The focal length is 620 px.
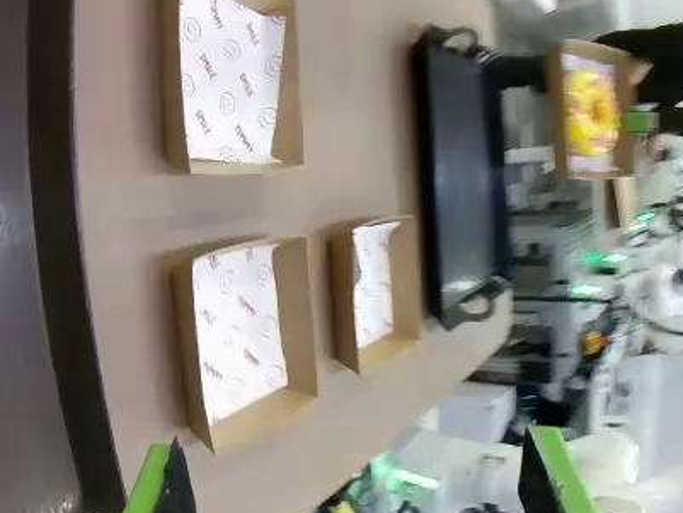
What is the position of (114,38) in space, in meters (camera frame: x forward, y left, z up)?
(0.388, 0.157, 0.149)

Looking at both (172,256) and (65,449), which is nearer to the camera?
(65,449)

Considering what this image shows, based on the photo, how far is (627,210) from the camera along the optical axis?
87.65 inches

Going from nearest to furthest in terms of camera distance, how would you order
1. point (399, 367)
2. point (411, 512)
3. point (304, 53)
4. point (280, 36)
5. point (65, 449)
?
1. point (65, 449)
2. point (280, 36)
3. point (304, 53)
4. point (399, 367)
5. point (411, 512)

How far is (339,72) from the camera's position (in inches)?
24.99

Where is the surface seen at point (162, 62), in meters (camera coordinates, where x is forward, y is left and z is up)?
(0.423, 0.131, 0.140)

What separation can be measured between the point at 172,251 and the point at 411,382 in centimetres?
42.1

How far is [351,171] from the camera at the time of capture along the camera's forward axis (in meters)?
0.653

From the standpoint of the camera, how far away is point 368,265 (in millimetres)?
656

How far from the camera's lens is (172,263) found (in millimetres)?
438

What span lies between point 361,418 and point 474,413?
5.192 ft

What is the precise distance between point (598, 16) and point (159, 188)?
4262 millimetres

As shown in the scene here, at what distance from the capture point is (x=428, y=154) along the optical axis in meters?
0.747

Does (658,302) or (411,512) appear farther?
(658,302)

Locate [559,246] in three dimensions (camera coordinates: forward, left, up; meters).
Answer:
(2.344, -0.862, 0.039)

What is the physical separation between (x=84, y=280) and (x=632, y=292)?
2.443 m

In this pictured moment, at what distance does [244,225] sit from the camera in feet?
1.665

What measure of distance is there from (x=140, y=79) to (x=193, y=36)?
2.34 inches

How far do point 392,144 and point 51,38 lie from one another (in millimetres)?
464

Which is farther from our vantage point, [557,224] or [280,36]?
[557,224]

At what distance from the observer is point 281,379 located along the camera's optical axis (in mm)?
528

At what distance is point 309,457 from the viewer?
1.891 ft

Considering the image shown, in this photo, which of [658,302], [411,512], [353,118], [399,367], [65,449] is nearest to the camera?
[65,449]
